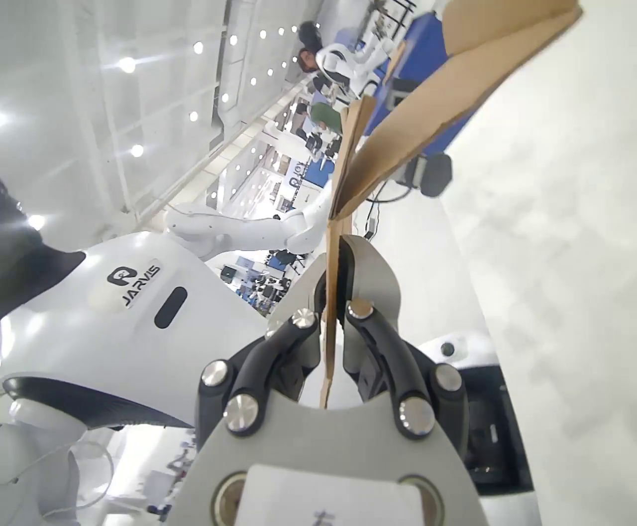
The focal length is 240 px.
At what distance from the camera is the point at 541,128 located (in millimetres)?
379

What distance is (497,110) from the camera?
1.630ft

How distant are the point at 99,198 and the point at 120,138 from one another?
97.7 centimetres

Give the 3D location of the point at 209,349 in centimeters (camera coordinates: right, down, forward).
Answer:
(-18.7, 15.2, 37.0)

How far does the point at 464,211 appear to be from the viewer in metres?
0.480

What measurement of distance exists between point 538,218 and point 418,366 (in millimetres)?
380

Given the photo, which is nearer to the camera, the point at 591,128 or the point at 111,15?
the point at 591,128

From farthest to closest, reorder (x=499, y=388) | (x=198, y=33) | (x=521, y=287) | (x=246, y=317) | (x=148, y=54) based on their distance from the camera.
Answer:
(x=198, y=33), (x=148, y=54), (x=499, y=388), (x=246, y=317), (x=521, y=287)

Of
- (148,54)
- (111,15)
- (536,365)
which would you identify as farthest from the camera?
(148,54)

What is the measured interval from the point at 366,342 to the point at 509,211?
0.421m

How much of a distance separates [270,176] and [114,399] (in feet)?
22.065

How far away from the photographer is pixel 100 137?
3.079 metres

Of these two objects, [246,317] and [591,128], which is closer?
[591,128]

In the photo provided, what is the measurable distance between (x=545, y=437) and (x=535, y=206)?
29.2 centimetres

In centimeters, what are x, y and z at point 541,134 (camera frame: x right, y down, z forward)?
(34.6, -19.5, 37.3)

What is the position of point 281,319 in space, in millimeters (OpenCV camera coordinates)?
(-17, 26, 93)

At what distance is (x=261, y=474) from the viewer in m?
0.047

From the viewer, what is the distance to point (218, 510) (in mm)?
44

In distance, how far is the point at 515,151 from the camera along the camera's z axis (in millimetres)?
413

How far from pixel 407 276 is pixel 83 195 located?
4500 mm

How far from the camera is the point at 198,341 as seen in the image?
0.361 meters

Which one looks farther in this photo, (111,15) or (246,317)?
(111,15)

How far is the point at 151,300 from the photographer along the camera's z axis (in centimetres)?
32.7
